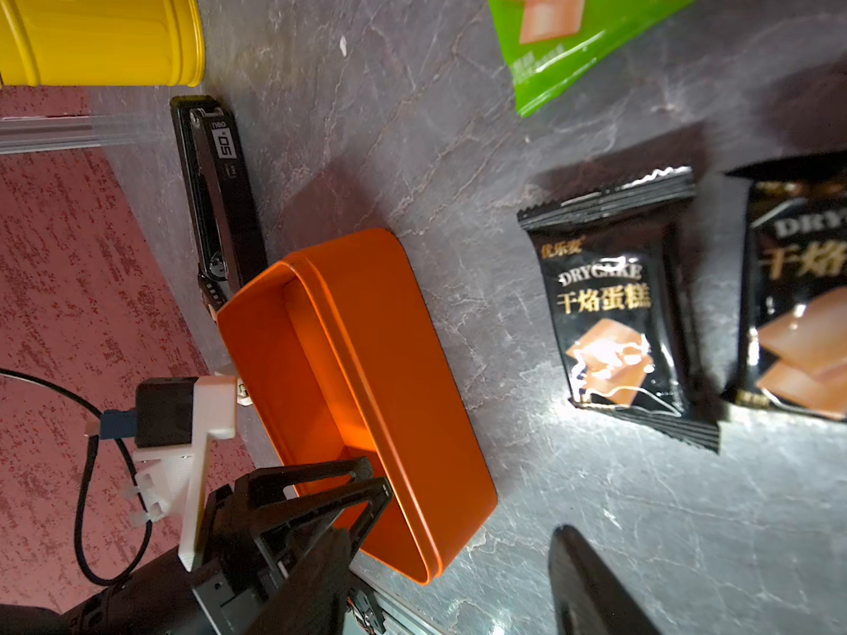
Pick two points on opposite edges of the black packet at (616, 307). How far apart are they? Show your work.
Real size ≈ 7.8 cm
Edge pixels: (605, 189), (627, 419)
Size in pixels = √((627 - 605)² + (419 - 189)²) = 231 px
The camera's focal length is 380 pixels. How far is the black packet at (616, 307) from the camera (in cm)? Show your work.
Depth = focal length · real size / size in pixels = 380 · 7.8 / 231 = 12.8 cm
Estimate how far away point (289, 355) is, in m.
0.344
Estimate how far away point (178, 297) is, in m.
0.644
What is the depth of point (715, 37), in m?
0.099
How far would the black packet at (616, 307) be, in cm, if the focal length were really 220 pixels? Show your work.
Depth = focal length · real size / size in pixels = 220 · 7.8 / 231 = 7.4 cm
